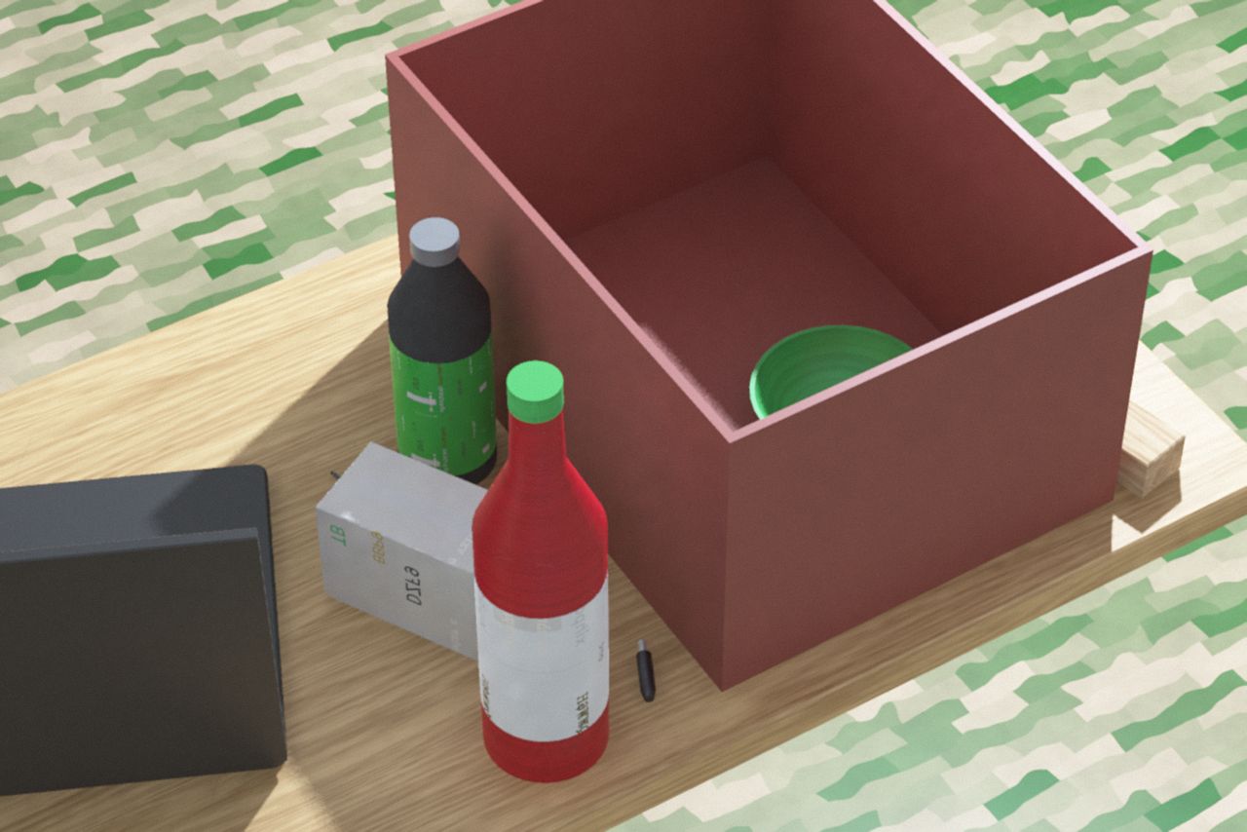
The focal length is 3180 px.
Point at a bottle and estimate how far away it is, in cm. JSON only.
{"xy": [442, 358], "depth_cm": 196.4}
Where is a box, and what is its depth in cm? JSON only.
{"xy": [402, 546], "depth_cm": 191.2}
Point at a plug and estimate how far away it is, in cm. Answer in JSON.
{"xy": [646, 671], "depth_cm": 193.5}
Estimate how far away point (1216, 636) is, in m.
2.94
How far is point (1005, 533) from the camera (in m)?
2.00
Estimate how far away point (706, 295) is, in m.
2.17
